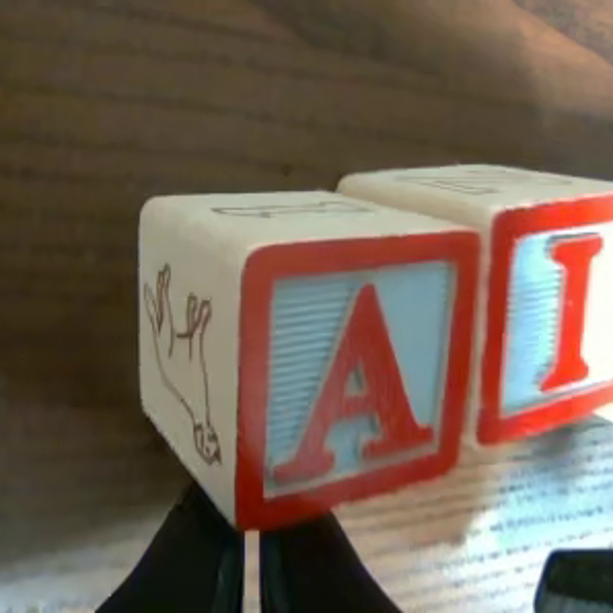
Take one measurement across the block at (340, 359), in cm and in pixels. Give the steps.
Physical size ≈ 3.9 cm
Edges: (140, 359), (467, 359)
Size in pixels = 467 - 140 = 327 px
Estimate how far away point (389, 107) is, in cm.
10.0
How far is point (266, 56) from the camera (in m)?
0.089
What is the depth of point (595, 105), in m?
0.121
